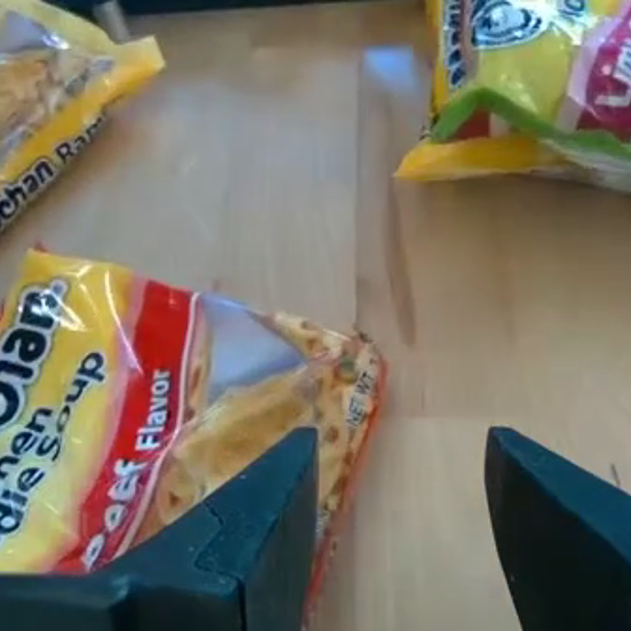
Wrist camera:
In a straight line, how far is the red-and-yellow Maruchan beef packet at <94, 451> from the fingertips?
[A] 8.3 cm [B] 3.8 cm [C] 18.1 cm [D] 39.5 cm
A
